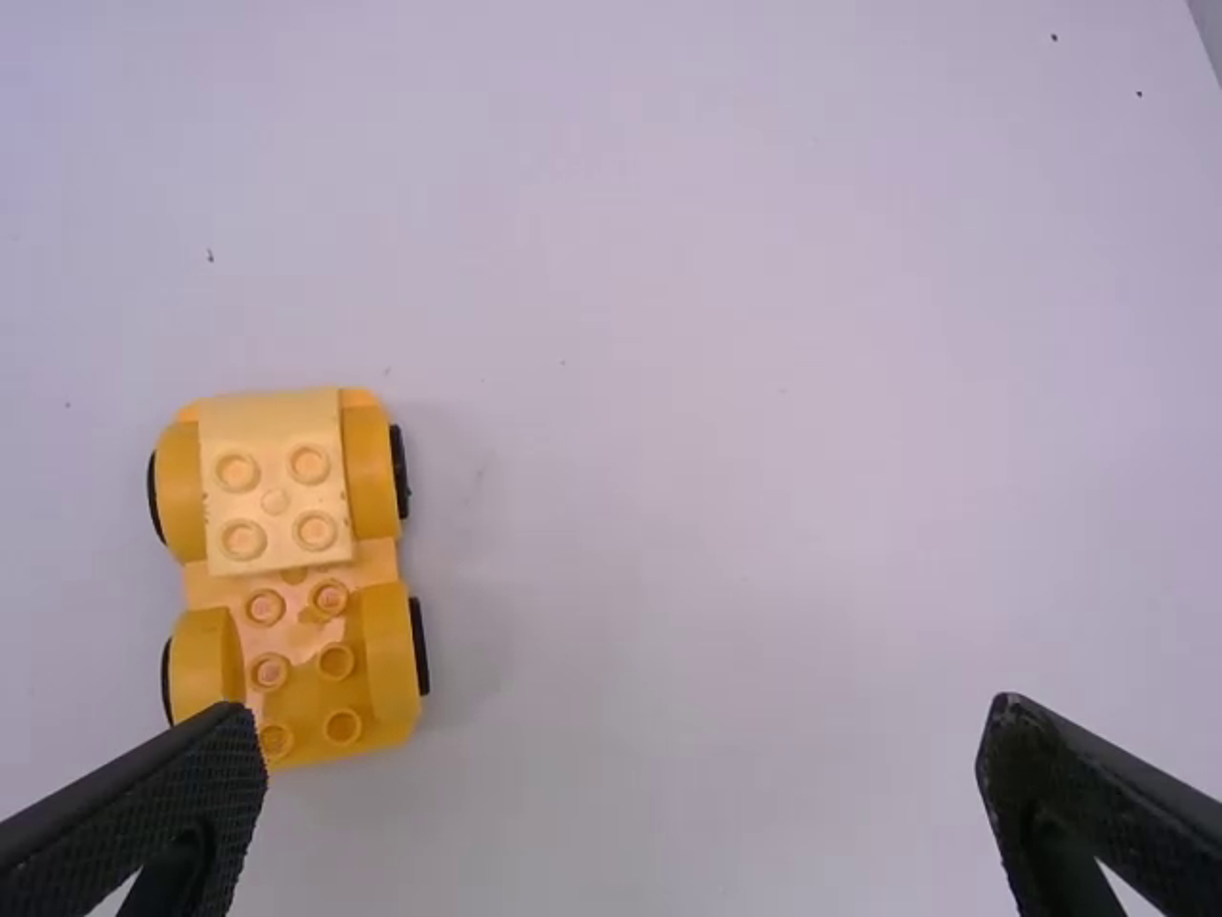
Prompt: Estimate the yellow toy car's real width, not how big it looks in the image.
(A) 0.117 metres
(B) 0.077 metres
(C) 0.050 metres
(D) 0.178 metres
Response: C

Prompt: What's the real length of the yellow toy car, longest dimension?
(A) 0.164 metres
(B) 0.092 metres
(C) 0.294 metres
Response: B

